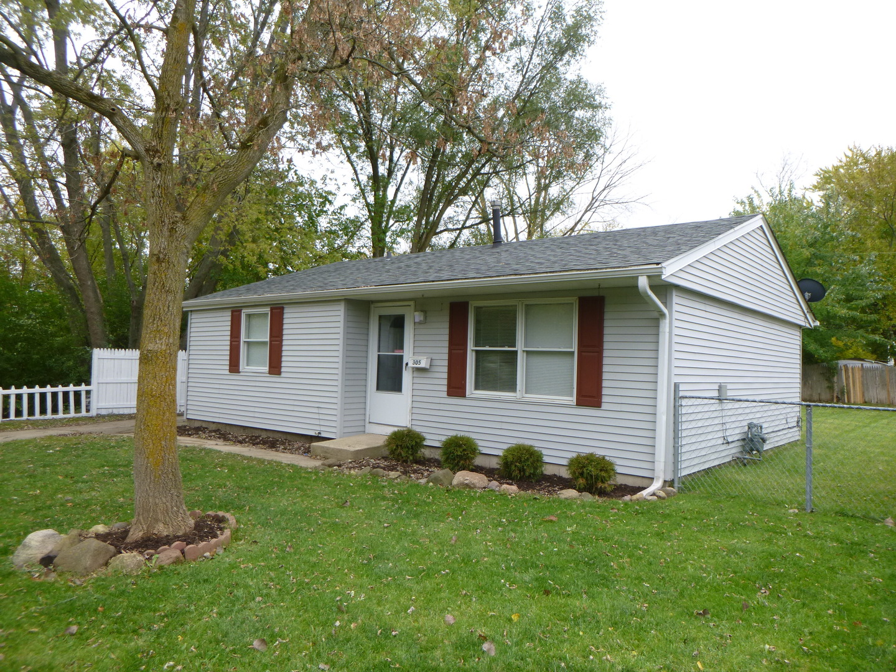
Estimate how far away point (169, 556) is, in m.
4.727
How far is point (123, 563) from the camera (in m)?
4.499
